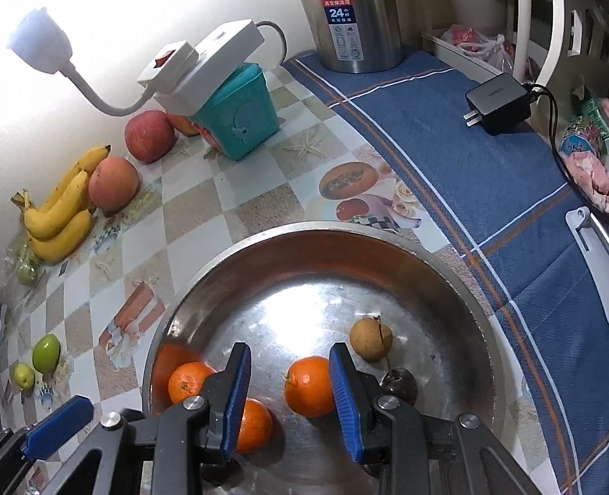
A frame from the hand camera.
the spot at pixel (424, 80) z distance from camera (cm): 29
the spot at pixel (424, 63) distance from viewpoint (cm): 31
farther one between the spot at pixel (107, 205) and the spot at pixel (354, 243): spot at pixel (107, 205)
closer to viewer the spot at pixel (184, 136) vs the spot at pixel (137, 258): spot at pixel (137, 258)
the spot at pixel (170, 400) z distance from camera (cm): 16
